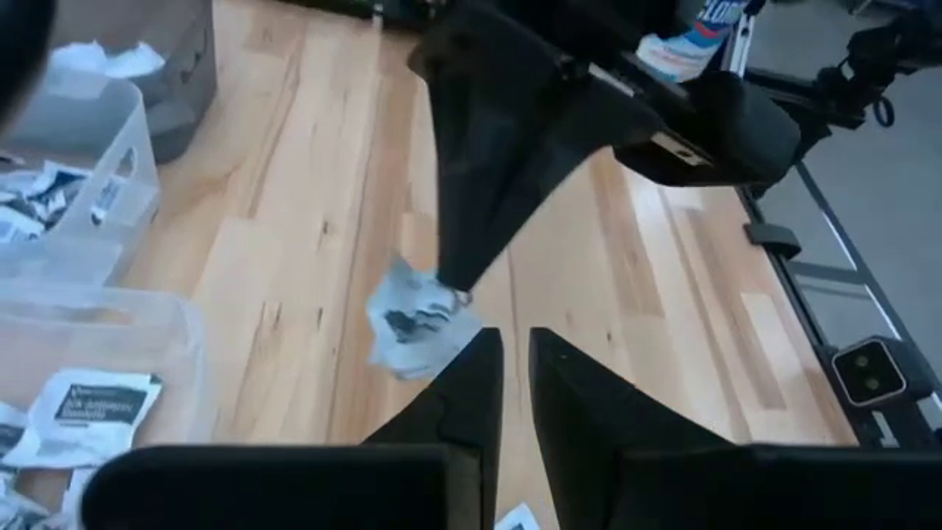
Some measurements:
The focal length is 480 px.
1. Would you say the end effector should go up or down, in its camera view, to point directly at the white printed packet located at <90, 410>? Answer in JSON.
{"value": "down"}
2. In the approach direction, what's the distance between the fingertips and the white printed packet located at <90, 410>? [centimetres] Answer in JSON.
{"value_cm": 11.1}
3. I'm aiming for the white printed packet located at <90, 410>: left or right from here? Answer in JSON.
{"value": "left"}
